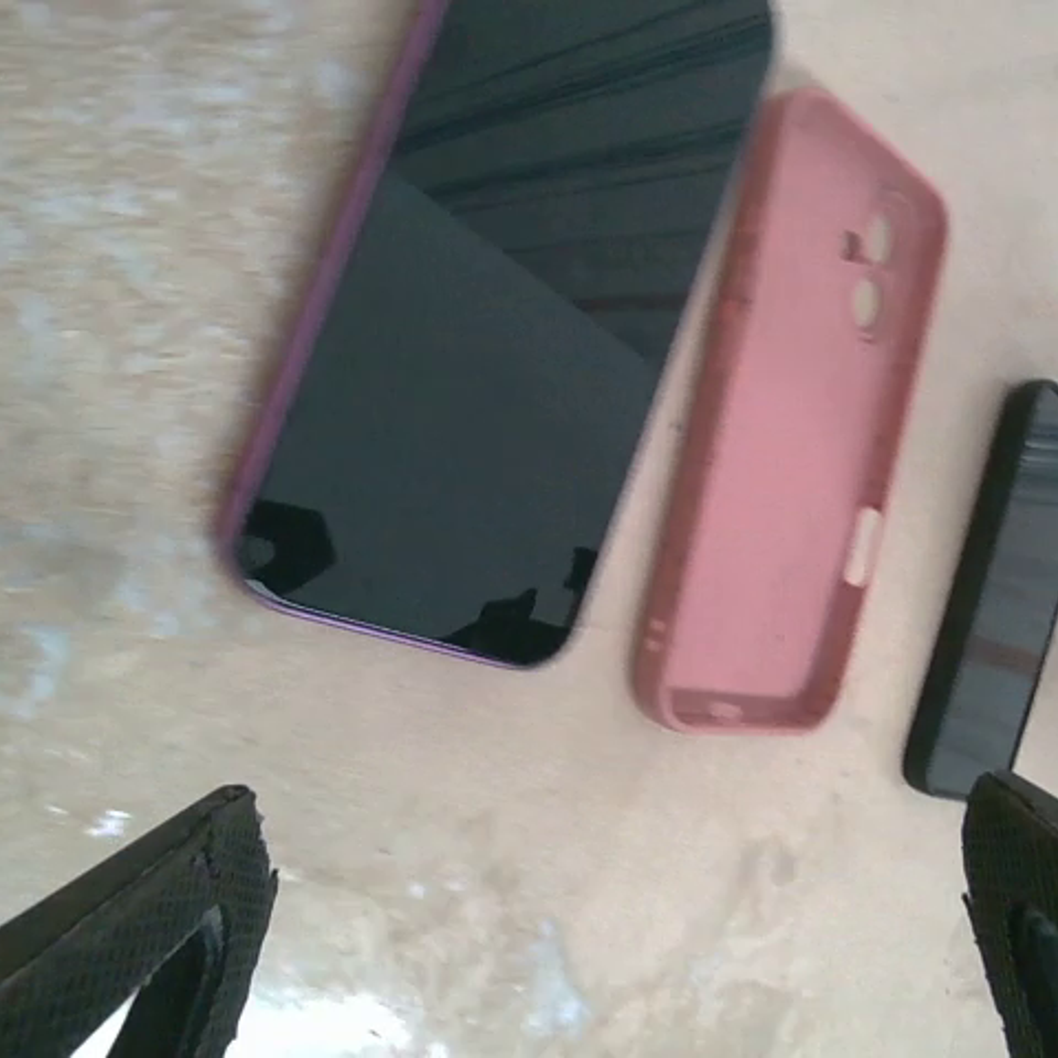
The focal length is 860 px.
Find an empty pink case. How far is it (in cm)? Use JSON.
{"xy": [796, 430], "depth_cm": 22.0}
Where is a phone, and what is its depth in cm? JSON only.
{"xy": [481, 331], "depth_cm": 14.4}
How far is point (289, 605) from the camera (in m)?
0.131
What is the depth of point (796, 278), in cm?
21.1
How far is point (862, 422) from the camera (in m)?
0.239
